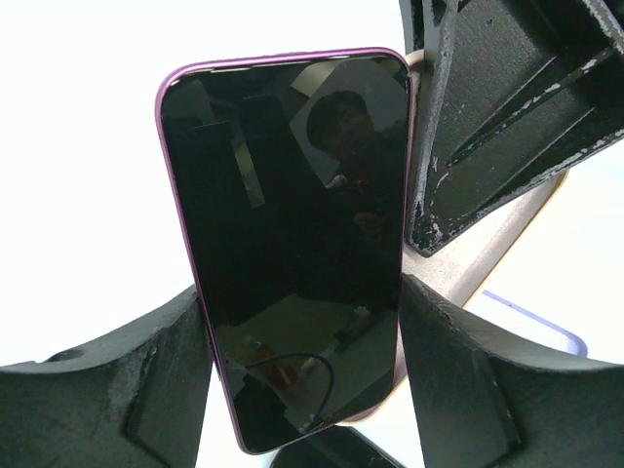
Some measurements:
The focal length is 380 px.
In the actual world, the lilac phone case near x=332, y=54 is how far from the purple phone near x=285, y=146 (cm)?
2.7 cm
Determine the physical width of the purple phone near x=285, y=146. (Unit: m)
0.068 m
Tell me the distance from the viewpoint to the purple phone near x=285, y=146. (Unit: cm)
10.3 cm
